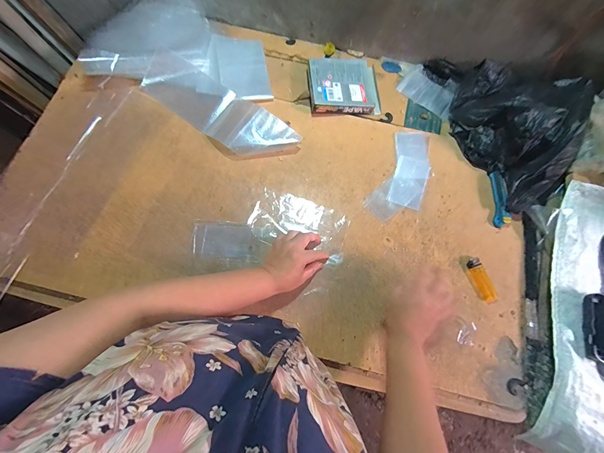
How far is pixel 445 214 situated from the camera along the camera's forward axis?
57.1 centimetres

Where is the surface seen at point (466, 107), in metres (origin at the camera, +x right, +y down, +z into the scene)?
(0.363, -0.263, 0.621)

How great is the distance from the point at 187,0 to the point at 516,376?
1.053 m

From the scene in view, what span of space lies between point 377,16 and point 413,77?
16.1 centimetres

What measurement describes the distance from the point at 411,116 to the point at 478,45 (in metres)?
0.187

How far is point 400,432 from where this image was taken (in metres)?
0.336

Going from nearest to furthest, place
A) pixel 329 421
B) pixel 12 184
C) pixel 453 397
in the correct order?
pixel 329 421, pixel 453 397, pixel 12 184

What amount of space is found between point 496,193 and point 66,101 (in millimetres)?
941

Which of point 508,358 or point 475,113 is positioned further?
point 475,113

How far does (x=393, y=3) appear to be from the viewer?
22.52 inches

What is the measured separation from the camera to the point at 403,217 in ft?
1.856

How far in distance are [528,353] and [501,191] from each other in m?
0.308

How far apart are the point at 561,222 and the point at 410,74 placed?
1.491 ft

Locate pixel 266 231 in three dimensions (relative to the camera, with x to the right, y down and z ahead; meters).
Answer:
(-0.068, 0.010, 0.542)

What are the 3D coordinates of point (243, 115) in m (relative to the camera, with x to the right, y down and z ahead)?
(-0.123, -0.232, 0.588)

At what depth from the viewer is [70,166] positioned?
0.565 m

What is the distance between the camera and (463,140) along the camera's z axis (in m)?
0.614

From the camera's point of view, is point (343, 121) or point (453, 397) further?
point (343, 121)

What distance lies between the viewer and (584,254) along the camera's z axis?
51.4cm

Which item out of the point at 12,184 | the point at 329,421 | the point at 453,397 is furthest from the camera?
the point at 12,184

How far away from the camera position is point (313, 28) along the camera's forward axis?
66.8 cm

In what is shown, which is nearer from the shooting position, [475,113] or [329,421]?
[329,421]

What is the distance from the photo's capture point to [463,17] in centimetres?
56.1
